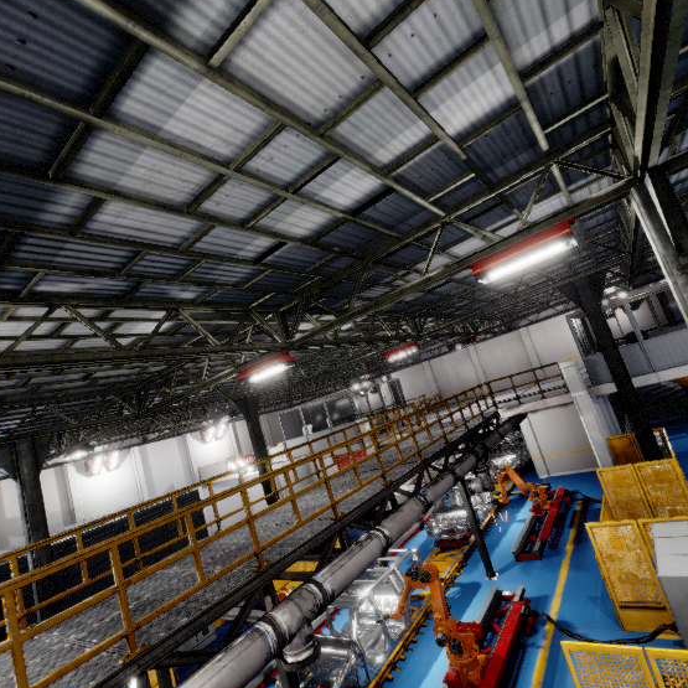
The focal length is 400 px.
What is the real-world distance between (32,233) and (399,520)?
798 cm

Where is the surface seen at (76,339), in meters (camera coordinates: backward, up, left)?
(-8.12, 0.10, 5.39)

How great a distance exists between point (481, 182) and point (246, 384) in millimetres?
18136

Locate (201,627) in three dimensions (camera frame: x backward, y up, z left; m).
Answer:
(-5.29, -3.74, 1.87)

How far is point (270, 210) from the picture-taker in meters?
5.53

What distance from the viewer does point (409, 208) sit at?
691cm

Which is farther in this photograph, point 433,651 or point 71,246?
point 433,651

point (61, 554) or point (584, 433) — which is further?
point (584, 433)

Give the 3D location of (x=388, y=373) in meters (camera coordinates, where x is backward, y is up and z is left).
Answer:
(-34.28, -2.57, -3.90)

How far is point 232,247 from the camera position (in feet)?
21.0

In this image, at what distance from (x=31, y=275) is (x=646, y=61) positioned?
23.9 feet

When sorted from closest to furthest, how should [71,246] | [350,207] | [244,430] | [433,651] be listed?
1. [71,246]
2. [350,207]
3. [433,651]
4. [244,430]

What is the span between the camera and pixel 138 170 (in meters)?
4.19

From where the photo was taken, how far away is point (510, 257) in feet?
21.4

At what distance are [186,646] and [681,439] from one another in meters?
23.2

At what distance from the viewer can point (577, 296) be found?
41.9 feet

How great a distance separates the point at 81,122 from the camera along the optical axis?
3442mm

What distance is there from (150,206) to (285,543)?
5.98 meters

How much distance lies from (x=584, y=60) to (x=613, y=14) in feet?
2.86

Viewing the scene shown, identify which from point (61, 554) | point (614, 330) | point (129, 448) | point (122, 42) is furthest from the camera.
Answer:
point (129, 448)

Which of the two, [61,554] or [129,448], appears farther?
[129,448]

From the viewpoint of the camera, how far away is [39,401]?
1206 cm

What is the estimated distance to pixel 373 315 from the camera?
13.9 m
